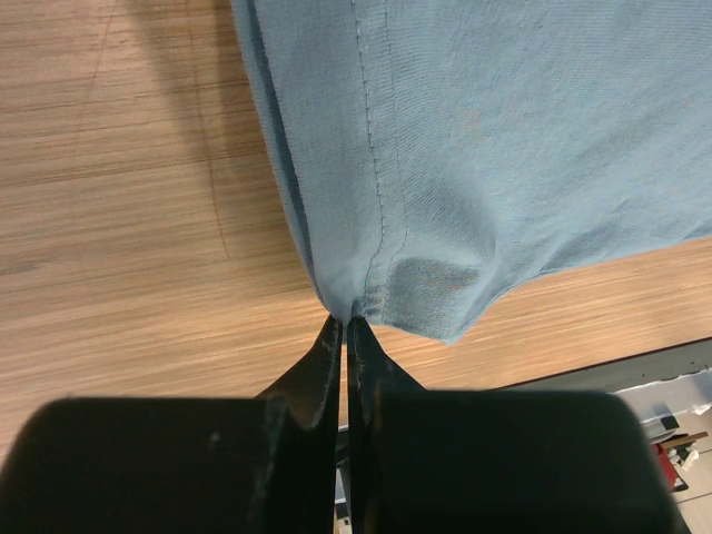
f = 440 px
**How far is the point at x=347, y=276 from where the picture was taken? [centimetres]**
The camera is 13.8 cm from the point at x=347, y=276.

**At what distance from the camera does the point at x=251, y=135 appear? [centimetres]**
Somewhere near 9.5 cm.

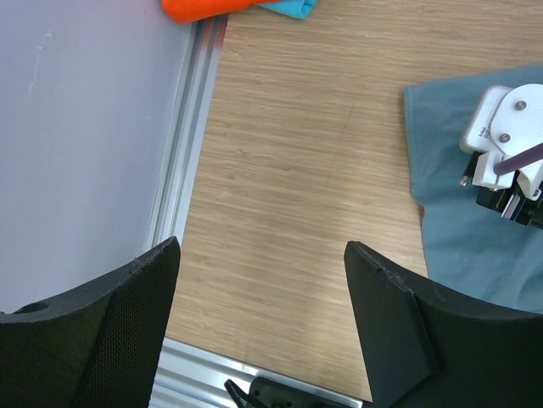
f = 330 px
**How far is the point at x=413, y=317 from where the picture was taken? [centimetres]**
The camera is 8.2 cm from the point at x=413, y=317.

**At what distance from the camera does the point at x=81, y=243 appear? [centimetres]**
Somewhere near 37.5 cm.

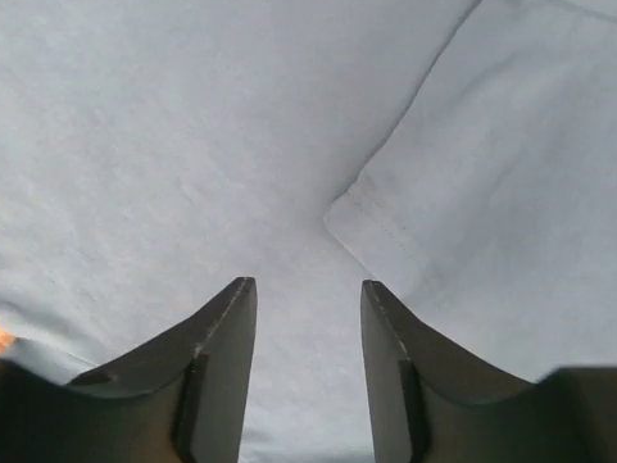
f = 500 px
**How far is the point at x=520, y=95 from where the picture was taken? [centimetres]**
The camera is 20.5 cm from the point at x=520, y=95.

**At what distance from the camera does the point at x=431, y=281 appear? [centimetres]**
Somewhere near 23.4 cm.

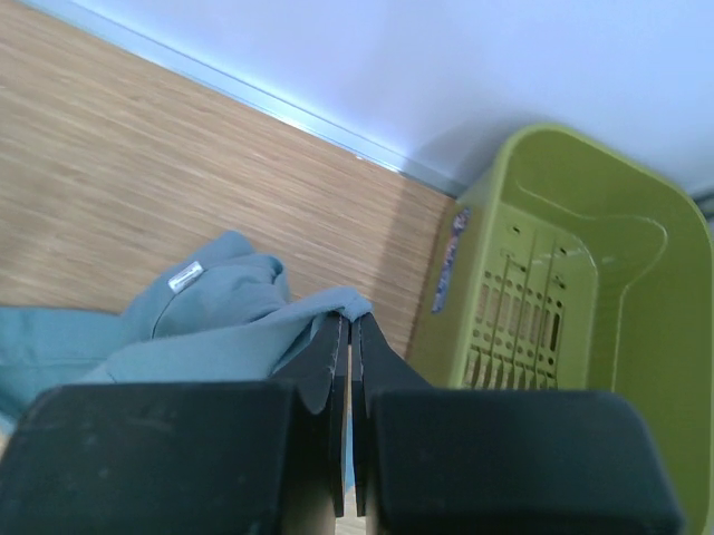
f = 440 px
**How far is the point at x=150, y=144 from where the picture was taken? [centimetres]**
The camera is 48.0 cm from the point at x=150, y=144.

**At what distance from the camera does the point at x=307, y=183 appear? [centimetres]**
Somewhere near 52.6 cm.

